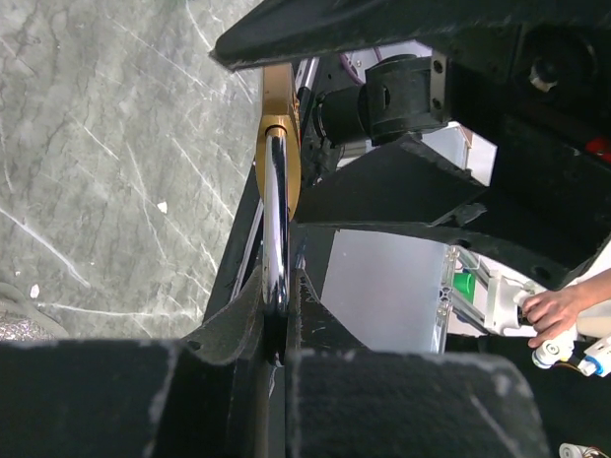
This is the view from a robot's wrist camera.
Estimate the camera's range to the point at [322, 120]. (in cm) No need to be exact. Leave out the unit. 45
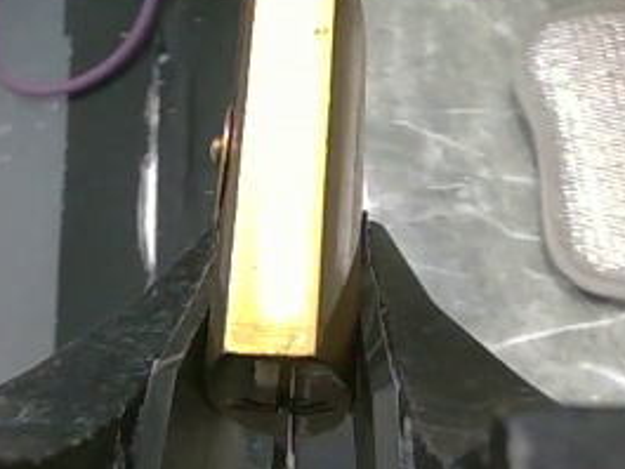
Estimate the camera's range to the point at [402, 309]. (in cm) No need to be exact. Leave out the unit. 11
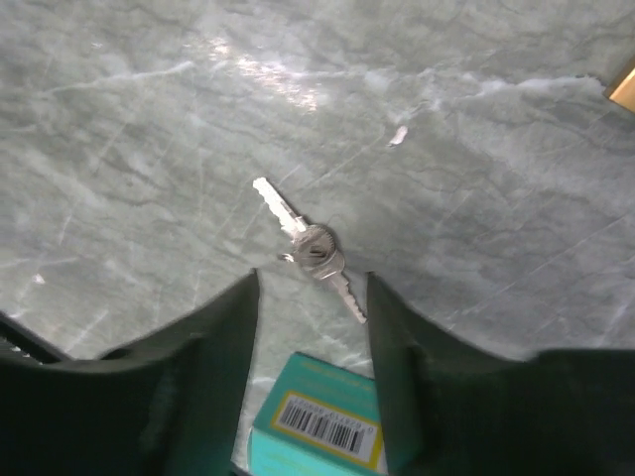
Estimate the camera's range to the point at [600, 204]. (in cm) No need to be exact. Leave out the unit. 12
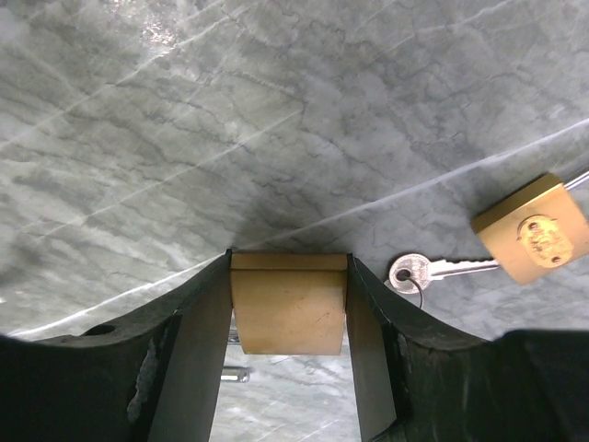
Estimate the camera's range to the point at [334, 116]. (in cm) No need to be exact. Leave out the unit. 11
